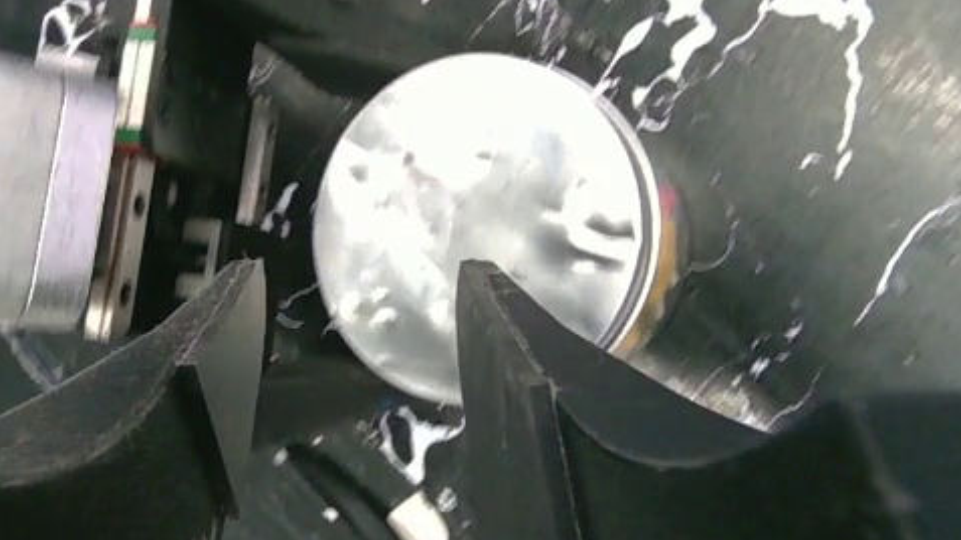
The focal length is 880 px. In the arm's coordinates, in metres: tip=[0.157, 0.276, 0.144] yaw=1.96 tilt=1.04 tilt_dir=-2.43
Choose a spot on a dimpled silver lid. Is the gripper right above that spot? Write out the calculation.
Dimpled silver lid: pixel (490, 166)
Spot straight below the gripper: (569, 260)
Error right in the image ≈ 0.002 m
Error up in the image ≈ 0.023 m
Image right, in the arm's axes = (cos(yaw), sin(yaw)) = (cos(1.96), sin(1.96)) = (-0.379, 0.925)
Image up, in the arm's axes = (-sin(yaw), cos(yaw)) = (-0.925, -0.379)
Move = error right × image right + error up × image up = 0.002 × (-0.379, 0.925) + 0.023 × (-0.925, -0.379) = (-0.022, -0.007) m
Goal = tip + move = (0.157, 0.276) + (-0.022, -0.007) = (0.135, 0.269) m
Length of the move = √((-0.022)² + (-0.007)²) = 0.023 m
Lined up (within 0.02 m)? 0.023 ≥ 0.02, so no
